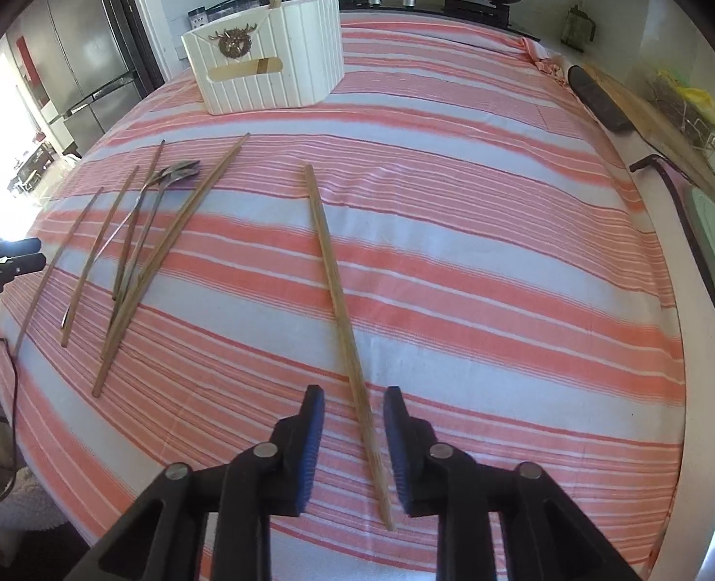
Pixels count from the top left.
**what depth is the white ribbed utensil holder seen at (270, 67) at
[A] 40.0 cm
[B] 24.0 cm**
[B]

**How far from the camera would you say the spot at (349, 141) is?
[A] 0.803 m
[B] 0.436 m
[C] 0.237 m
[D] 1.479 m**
[C]

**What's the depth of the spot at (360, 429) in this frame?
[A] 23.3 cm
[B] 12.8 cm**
[B]

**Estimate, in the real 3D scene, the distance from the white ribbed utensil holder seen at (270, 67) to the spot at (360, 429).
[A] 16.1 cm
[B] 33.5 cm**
[B]

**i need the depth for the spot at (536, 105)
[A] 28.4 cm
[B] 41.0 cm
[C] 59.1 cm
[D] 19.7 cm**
[A]

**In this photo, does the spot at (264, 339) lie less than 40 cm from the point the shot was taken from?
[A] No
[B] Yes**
[B]

